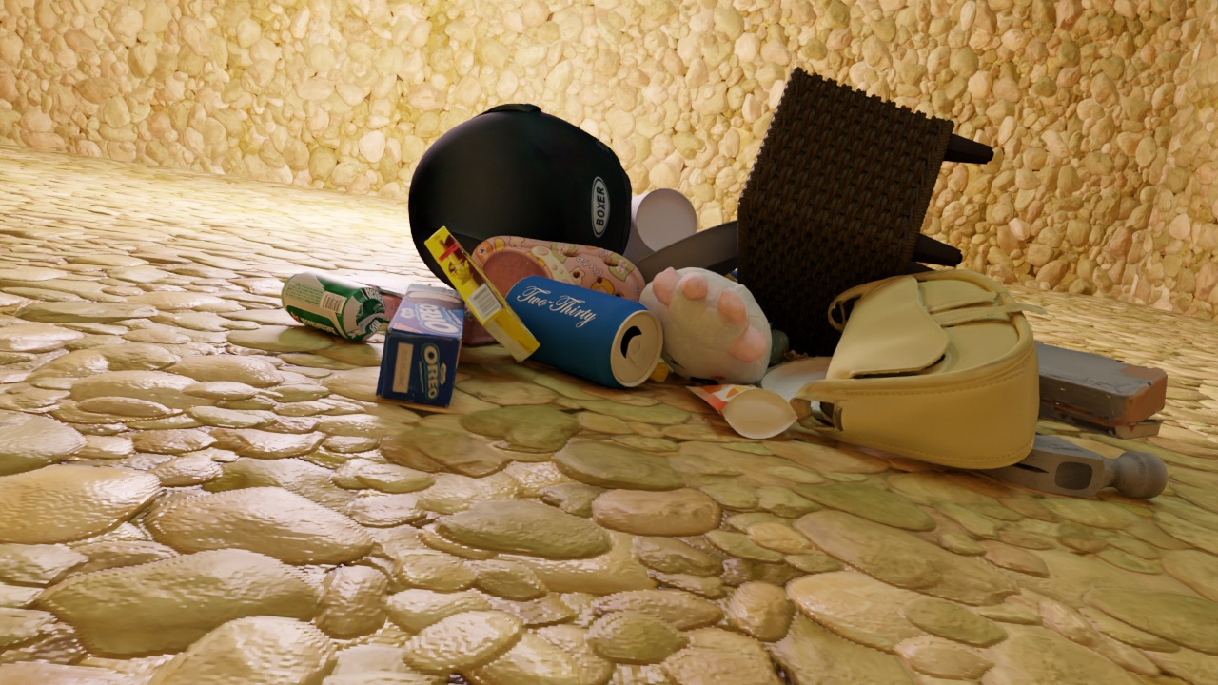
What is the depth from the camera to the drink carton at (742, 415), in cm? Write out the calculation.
Opposite edges: (687, 389), (797, 416)
True size across the line of sight ~ 9.5 cm
Apparent size = sqrt((797 - 687)**2 + (416 - 389)**2) = 113 px
Focal length ~ 870 px
Distance from the camera = focal length * true size / apparent size = 870 * 9.5 / 113 = 73.1 cm
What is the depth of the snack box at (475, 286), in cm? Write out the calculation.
Opposite edges: (431, 235), (528, 356)
True size across the line of sight ~ 13.9 cm
Apparent size = sqrt((528 - 431)**2 + (356 - 235)**2) = 155 px
Distance from the camera = focal length * true size / apparent size = 870 * 13.9 / 155 = 78.0 cm
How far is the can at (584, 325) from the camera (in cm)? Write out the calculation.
Opposite edges: (506, 301), (663, 342)
True size across the line of sight ~ 14.9 cm
Apparent size = sqrt((663 - 506)**2 + (342 - 301)**2) = 162 px
Distance from the camera = focal length * true size / apparent size = 870 * 14.9 / 162 = 80.0 cm
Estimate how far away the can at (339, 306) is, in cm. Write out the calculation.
Opposite edges: (281, 293), (386, 320)
True size across the line of sight ~ 10.2 cm
Apparent size = sqrt((386 - 281)**2 + (320 - 293)**2) = 108 px
Distance from the camera = focal length * true size / apparent size = 870 * 10.2 / 108 = 82.2 cm
